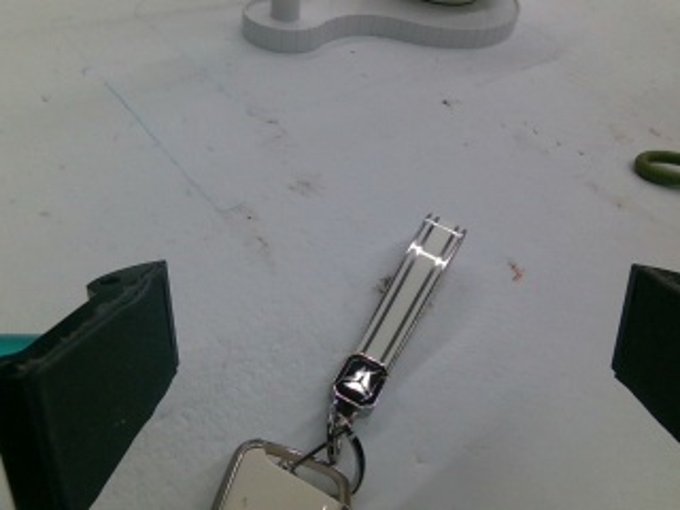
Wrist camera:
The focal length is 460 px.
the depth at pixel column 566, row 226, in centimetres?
23.5 cm

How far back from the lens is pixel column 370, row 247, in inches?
8.3 in

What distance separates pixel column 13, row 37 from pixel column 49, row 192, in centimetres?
15.2 cm

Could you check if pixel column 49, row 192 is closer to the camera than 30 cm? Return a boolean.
true

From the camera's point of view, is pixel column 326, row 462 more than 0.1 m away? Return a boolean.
true

